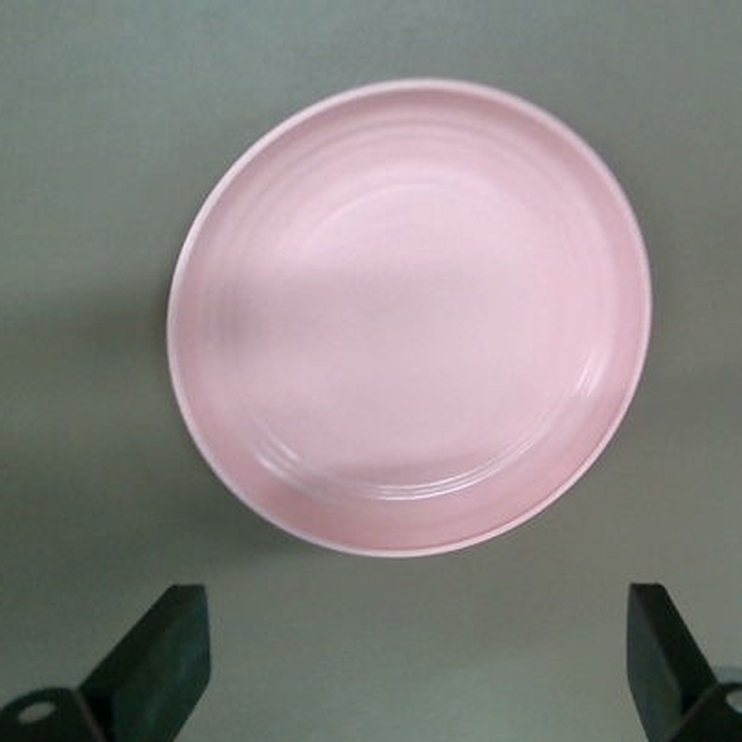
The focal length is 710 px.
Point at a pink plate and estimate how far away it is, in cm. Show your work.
Location: (412, 294)
Endpoints: (169, 317), (649, 317)
Span in the image = 649 - 169 = 480 px
Actual span ≈ 19.6 cm
Distance from the camera = focal length · actual span / span in the image = 710 · 19.6 / 480 = 29.0 cm
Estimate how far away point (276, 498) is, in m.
0.294
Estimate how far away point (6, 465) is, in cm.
27.4
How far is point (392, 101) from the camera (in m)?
0.268
